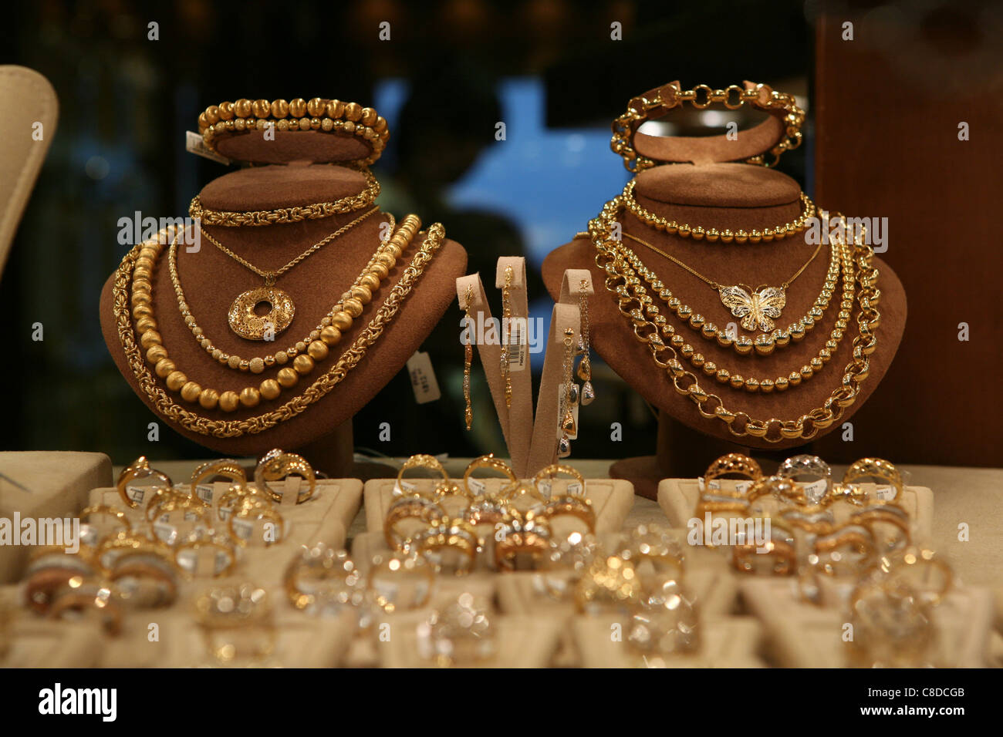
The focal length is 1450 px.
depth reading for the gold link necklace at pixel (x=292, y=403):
773 mm
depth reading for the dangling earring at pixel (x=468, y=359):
802 mm
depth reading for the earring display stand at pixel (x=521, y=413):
824 mm
